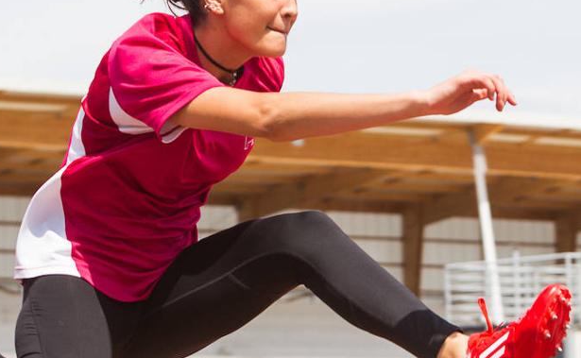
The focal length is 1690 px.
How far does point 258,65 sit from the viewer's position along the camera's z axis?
15.4ft

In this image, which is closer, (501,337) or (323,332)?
(501,337)

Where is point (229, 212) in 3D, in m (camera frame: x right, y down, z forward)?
(-1.59, 0.86, 43.87)

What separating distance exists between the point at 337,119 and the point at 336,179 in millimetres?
36712

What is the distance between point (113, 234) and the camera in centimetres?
460

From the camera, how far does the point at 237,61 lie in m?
4.55

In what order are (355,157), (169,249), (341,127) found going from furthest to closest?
(355,157) → (169,249) → (341,127)

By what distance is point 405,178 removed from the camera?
4164 cm

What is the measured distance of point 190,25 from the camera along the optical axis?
15.0 feet

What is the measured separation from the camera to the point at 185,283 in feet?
15.3

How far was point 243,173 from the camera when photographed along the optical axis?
41141 mm

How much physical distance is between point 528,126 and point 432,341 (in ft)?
98.1

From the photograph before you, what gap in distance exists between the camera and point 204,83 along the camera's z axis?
4.12m

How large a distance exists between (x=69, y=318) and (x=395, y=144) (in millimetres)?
31217

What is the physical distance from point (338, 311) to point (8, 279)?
1508 inches

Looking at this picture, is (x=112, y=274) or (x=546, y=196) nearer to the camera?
(x=112, y=274)

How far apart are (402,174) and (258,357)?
246 inches

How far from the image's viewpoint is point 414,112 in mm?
3925

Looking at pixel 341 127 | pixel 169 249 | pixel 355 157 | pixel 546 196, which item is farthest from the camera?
pixel 546 196

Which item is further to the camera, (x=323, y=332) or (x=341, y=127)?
(x=323, y=332)

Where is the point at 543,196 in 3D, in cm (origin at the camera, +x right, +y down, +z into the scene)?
(676, 45, 4526)

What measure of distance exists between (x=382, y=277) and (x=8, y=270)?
1533 inches

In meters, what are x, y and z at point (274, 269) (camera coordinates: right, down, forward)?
(-0.04, 0.25, 4.57)
